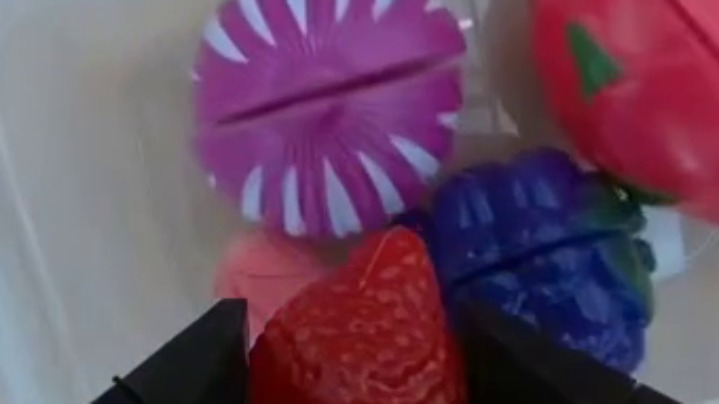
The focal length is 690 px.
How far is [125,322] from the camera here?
17.0 centimetres

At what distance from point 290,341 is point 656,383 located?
121 millimetres

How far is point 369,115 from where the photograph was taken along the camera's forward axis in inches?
4.74

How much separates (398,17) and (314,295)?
0.054 m

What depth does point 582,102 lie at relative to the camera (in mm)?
124

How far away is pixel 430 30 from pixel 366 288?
0.052 metres

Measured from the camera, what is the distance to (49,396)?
17.4 centimetres

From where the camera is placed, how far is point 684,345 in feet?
0.569

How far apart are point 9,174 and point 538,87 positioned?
0.426 feet

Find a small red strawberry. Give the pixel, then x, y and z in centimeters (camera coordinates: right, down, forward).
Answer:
(360, 354), at (0.0, 1.9, 8.8)

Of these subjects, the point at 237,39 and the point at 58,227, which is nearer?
the point at 237,39

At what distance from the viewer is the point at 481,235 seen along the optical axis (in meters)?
0.128

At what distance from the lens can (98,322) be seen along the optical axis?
0.170 m

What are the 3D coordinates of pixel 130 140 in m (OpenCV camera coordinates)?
(-0.056, -0.015, 0.162)

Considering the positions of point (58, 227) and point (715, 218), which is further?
point (58, 227)

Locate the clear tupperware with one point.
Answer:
(7, 37)

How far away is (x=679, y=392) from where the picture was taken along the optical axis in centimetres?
17.6

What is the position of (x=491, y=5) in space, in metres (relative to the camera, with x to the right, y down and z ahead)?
(0.029, -0.044, 0.157)
